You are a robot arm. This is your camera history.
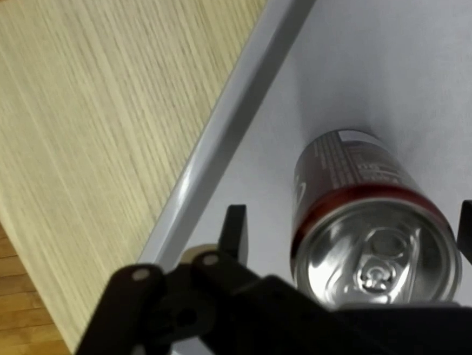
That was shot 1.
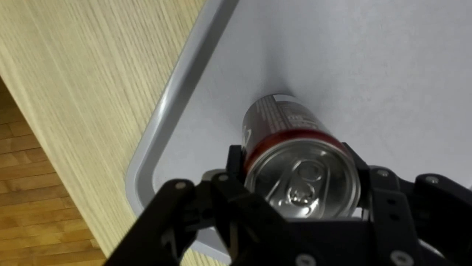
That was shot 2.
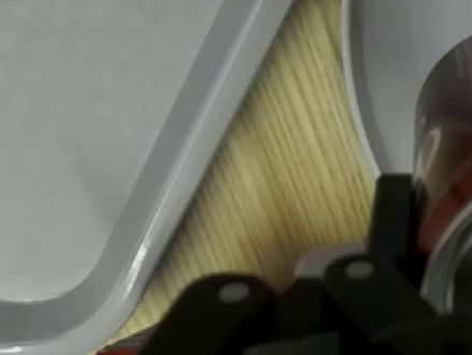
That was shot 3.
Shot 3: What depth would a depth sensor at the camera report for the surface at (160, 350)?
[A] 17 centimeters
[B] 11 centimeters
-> B
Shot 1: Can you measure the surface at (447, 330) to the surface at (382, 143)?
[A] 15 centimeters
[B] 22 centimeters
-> A
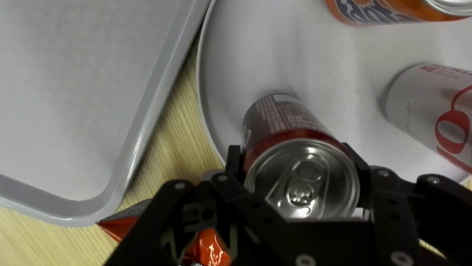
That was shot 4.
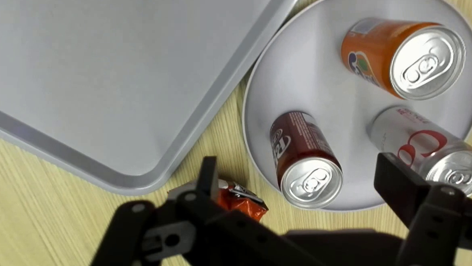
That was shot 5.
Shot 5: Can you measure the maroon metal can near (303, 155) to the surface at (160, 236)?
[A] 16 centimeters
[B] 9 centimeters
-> A
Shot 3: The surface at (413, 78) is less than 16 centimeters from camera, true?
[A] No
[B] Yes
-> A
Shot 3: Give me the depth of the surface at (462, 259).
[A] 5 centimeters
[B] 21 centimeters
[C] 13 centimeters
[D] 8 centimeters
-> C
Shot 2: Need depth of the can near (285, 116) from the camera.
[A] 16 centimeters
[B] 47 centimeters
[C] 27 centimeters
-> A
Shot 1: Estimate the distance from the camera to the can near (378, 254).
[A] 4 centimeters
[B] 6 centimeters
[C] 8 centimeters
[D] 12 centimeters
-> D
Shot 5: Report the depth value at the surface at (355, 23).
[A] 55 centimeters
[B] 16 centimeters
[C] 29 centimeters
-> C
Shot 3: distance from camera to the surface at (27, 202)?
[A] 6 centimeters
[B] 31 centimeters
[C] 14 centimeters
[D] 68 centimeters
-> B
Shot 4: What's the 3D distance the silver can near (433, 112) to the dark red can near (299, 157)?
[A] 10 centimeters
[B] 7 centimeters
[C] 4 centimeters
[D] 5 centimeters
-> A
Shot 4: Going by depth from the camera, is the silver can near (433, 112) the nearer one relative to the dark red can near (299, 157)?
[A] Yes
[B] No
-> B
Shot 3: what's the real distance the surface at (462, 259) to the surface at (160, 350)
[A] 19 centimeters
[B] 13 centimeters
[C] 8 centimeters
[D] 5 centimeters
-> D
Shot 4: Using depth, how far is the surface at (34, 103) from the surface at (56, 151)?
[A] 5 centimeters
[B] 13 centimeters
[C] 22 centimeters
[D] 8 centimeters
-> A
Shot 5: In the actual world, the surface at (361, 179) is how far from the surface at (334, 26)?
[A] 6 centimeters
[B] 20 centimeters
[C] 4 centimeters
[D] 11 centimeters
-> B
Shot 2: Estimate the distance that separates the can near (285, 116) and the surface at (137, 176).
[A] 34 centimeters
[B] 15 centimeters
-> B
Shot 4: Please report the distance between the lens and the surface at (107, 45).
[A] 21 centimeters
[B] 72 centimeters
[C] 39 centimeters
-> A
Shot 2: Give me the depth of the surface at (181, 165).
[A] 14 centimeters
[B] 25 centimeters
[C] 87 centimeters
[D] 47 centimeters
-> B
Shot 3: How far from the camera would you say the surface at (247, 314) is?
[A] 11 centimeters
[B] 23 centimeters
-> A
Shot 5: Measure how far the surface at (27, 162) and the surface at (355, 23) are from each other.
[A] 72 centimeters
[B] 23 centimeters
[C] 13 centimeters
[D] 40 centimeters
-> D
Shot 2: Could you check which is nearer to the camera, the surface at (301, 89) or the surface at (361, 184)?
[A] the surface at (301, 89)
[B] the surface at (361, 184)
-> B
